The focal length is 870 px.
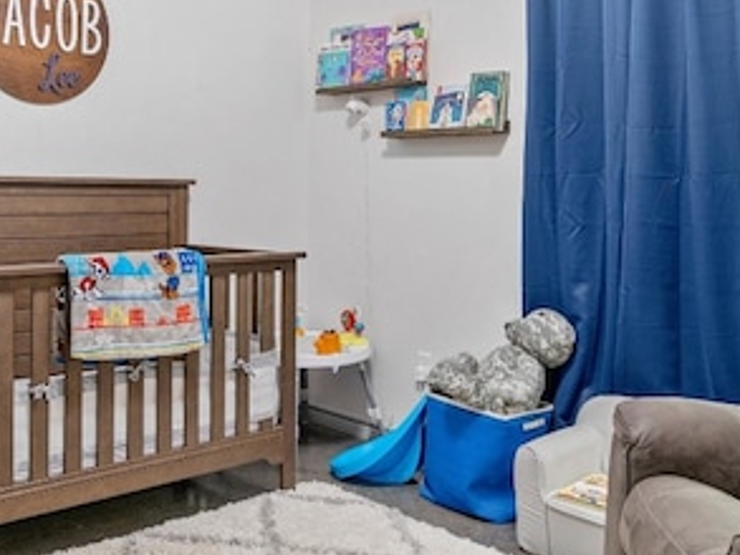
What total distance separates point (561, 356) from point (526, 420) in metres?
0.26

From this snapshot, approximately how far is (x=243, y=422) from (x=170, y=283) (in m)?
0.63

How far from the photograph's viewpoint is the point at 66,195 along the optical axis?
3.11 meters

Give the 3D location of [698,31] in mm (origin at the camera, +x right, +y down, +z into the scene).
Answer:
(1005, -768, 2755)

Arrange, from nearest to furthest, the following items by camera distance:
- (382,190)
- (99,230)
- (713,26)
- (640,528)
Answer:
(640,528)
(713,26)
(99,230)
(382,190)

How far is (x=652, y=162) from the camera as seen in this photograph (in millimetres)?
2898

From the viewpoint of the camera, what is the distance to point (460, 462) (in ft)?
10.2

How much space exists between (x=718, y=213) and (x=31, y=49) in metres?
2.43

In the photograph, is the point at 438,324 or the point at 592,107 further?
the point at 438,324

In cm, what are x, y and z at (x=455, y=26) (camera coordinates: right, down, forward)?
(34, -103, 351)

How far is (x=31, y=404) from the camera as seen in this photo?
2474 millimetres

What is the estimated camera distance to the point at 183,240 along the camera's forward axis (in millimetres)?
3480

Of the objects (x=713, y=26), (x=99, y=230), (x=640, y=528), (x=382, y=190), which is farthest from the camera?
(x=382, y=190)

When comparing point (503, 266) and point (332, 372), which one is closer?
point (503, 266)

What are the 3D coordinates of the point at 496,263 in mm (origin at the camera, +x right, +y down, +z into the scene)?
(477, -62, 3441)

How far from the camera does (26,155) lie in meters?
3.10

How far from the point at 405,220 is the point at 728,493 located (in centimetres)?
200

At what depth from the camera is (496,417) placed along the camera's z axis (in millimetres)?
3031

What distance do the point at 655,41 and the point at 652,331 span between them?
94cm

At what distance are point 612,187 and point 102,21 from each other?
6.63 ft

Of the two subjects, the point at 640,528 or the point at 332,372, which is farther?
the point at 332,372

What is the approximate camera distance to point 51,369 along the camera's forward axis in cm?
251

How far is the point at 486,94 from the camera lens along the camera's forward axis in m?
3.36
